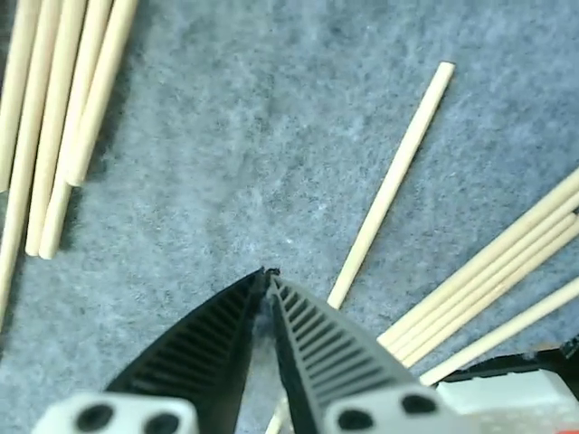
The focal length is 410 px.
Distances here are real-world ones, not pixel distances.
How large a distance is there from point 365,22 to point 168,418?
0.376ft

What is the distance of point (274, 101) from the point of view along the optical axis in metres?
0.133

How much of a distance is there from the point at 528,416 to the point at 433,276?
86 mm

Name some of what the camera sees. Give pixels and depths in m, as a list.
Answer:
- lone chopstick (393, 181): 0.145 m

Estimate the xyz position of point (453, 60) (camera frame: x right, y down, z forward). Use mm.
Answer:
(51, -48, 127)

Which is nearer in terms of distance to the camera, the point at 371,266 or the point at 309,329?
the point at 309,329

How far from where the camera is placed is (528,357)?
7.32 inches

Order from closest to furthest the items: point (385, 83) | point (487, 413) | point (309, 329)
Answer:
1. point (309, 329)
2. point (385, 83)
3. point (487, 413)

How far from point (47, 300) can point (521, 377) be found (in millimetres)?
213

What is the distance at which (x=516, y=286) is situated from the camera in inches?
6.55

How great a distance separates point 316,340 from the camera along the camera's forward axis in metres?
0.098

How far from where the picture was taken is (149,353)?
9.0 centimetres

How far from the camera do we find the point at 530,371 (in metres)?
0.189

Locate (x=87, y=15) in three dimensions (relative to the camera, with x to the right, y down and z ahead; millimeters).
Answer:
(-59, -58, 119)

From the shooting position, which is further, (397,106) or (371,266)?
(371,266)

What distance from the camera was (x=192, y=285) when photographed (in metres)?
0.168

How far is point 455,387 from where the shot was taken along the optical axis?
189 millimetres

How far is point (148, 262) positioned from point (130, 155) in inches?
1.73
